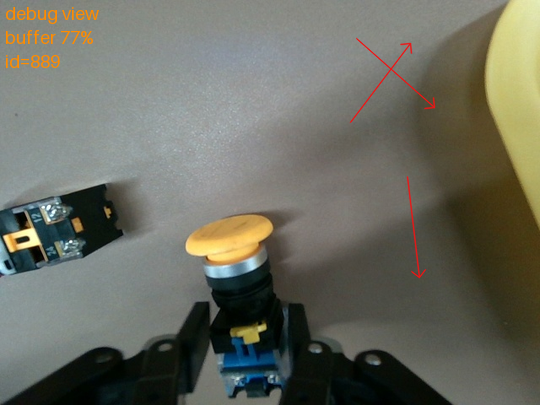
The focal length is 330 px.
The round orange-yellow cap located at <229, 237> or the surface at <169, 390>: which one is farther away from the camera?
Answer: Farther: the round orange-yellow cap located at <229, 237>
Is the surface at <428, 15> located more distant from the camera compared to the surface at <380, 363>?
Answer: Yes
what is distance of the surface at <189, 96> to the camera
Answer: Roughly 153 mm from the viewpoint.
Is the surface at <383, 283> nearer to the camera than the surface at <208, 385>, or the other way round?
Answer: That would be the surface at <383, 283>.
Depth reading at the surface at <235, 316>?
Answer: That's 141 mm.
